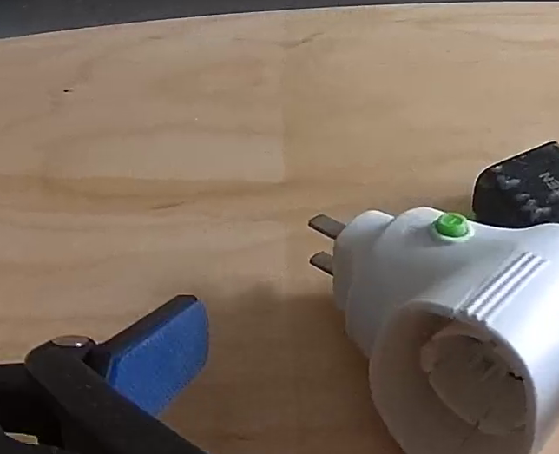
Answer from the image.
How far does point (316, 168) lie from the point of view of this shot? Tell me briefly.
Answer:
Point (316, 168) sits about 0.218 m away.
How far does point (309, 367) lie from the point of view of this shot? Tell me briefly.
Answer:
Point (309, 367) sits about 0.166 m away.
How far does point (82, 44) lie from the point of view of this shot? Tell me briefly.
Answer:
Point (82, 44) sits about 0.286 m away.
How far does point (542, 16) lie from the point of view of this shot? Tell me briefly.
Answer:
Point (542, 16) sits about 0.272 m away.
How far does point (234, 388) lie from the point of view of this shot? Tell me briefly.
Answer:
Point (234, 388) sits about 0.164 m away.
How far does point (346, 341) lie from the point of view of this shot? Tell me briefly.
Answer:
Point (346, 341) sits about 0.171 m away.
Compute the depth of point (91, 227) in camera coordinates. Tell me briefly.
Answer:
The depth is 0.209 m.
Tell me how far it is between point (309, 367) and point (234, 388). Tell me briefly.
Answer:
The distance is about 0.020 m.
